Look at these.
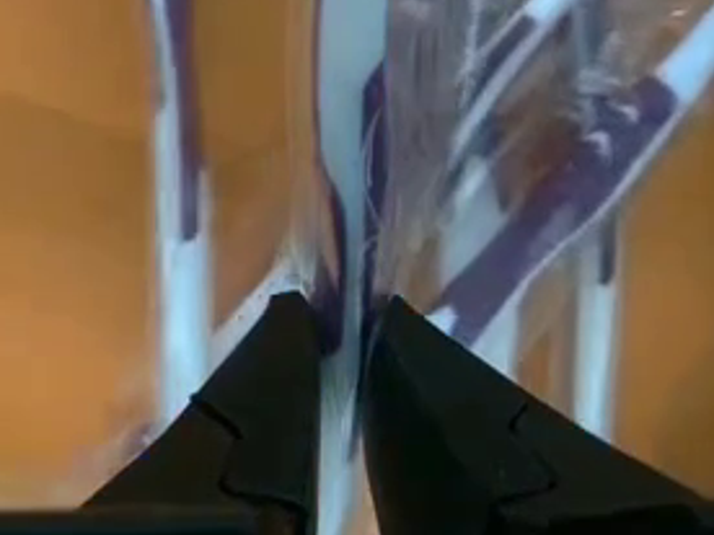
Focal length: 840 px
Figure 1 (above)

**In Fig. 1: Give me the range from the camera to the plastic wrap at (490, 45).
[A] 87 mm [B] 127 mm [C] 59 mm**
B

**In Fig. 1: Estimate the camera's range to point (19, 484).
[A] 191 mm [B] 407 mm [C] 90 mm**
A

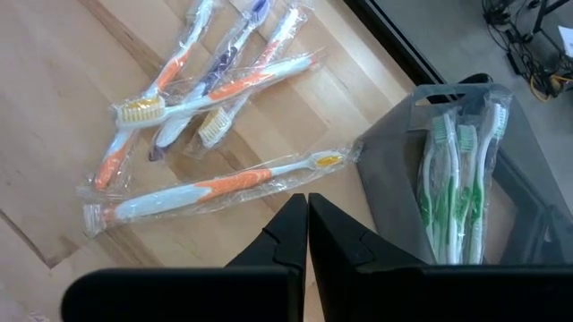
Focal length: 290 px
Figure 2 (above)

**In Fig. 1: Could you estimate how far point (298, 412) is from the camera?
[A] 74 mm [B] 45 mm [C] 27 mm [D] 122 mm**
A

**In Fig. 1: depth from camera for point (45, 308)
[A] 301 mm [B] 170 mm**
B

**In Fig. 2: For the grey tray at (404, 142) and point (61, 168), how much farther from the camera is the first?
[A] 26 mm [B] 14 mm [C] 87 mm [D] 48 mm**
D

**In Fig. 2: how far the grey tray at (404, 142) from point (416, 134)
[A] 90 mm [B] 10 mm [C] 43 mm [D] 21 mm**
A

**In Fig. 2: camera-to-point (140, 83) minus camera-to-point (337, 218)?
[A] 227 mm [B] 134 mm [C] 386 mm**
B

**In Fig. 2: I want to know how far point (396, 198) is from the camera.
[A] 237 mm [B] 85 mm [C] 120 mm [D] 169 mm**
A

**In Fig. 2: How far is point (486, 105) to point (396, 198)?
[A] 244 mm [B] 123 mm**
B

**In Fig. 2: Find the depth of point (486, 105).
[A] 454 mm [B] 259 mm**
B

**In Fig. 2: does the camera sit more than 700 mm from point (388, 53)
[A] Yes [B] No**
B

